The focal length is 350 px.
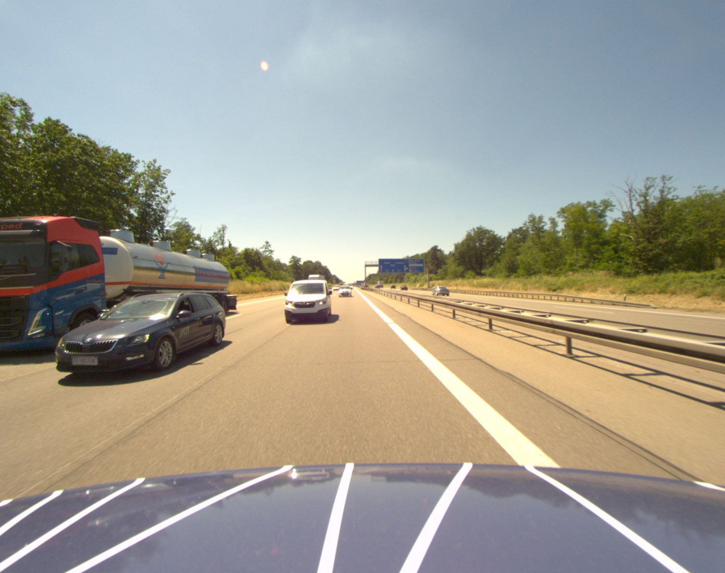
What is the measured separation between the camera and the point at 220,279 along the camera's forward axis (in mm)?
19832

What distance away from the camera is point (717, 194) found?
58232 mm

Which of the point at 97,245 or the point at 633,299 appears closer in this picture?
the point at 97,245

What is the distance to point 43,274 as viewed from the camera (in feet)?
27.3

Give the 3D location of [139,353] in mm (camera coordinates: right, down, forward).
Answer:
(-3956, 1179, 5957)

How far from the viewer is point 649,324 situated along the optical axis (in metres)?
15.0

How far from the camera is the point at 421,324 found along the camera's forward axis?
13.7m

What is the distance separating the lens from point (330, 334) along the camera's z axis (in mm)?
11550

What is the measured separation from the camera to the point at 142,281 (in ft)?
40.7

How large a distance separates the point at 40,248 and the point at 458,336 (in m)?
12.3

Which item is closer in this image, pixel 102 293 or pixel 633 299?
pixel 102 293

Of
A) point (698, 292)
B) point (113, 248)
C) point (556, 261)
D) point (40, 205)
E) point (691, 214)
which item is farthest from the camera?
point (556, 261)

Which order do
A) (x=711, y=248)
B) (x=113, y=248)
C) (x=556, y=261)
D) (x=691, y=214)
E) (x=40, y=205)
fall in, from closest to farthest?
1. (x=113, y=248)
2. (x=40, y=205)
3. (x=711, y=248)
4. (x=691, y=214)
5. (x=556, y=261)

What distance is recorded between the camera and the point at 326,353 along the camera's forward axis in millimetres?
8440

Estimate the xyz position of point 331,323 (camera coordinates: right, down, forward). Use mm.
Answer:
(-1404, 1596, 14751)

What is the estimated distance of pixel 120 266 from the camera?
38.5 ft

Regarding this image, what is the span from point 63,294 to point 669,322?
73.2 ft

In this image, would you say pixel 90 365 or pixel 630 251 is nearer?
pixel 90 365

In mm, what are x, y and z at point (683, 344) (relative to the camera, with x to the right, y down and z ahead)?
(8488, 1552, 9628)

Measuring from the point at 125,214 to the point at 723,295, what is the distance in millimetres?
50247

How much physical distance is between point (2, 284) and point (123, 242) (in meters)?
4.68

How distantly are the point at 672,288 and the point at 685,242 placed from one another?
28460mm

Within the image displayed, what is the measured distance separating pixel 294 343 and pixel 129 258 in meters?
6.99
